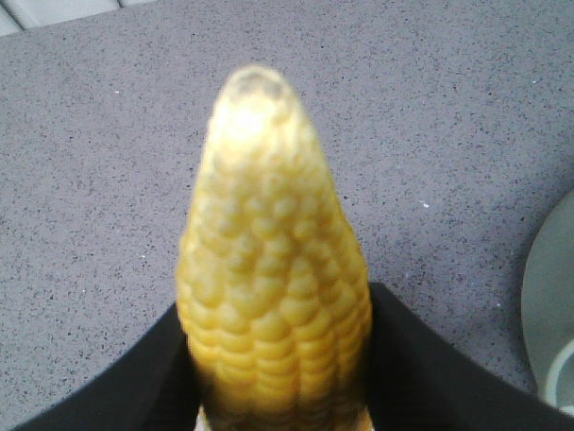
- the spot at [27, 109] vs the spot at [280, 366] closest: the spot at [280, 366]
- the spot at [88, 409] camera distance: 6.9 cm
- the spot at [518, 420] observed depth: 6.4 cm
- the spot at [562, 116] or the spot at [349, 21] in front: the spot at [562, 116]
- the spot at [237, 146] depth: 7.6 cm
